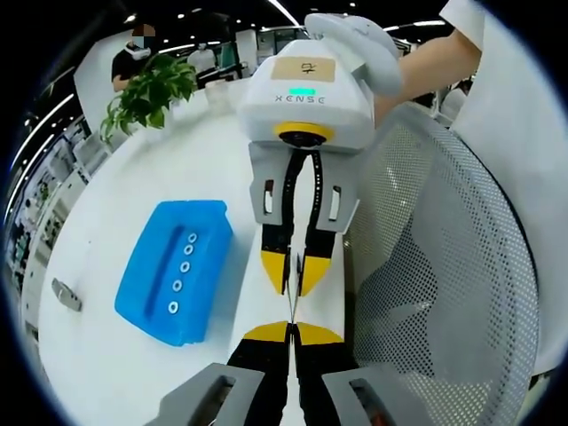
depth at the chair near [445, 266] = 5.3 inches
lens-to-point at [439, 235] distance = 5.9 inches
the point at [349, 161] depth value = 4.7 inches
